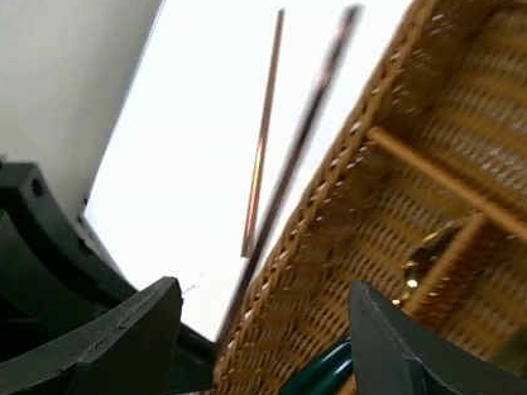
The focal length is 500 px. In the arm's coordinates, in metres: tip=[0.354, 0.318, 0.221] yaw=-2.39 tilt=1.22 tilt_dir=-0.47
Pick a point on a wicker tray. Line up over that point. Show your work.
Wicker tray: at (516, 108)
Where the gripper would land: (500, 310)
Error right in the image ≈ 0.021 m
Error up in the image ≈ 0.118 m
Image right, in the arm's axes = (cos(yaw), sin(yaw)) = (cos(-2.39), sin(-2.39)) = (-0.731, -0.683)
Image up, in the arm's axes = (-sin(yaw), cos(yaw)) = (0.683, -0.731)
Move = error right · image right + error up · image up = 0.021 · (-0.731, -0.683) + 0.118 · (0.683, -0.731) = (0.065, -0.101) m
Goal = tip + move = (0.354, 0.318) + (0.065, -0.101) = (0.419, 0.217) m
Distance to move = √(0.065² + (-0.101)²) = 0.120 m
Lined up to begin with (within 0.02 m)? 0.120 ≥ 0.02, so no
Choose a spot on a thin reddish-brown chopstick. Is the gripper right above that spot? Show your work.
Thin reddish-brown chopstick: at (279, 14)
Where the gripper would land: (500, 310)
Error right in the image ≈ -0.174 m
Error up in the image ≈ 0.274 m
Image right, in the arm's axes = (cos(yaw), sin(yaw)) = (cos(-2.39), sin(-2.39)) = (-0.731, -0.683)
Image up, in the arm's axes = (-sin(yaw), cos(yaw)) = (0.683, -0.731)
Move = error right · image right + error up · image up = -0.174 · (-0.731, -0.683) + 0.274 · (0.683, -0.731) = (0.314, -0.081) m
Goal = tip + move = (0.354, 0.318) + (0.314, -0.081) = (0.668, 0.237) m
Distance to move = √(0.314² + (-0.081)²) = 0.324 m
Lined up (within 0.02 m)? 0.324 ≥ 0.02, so no
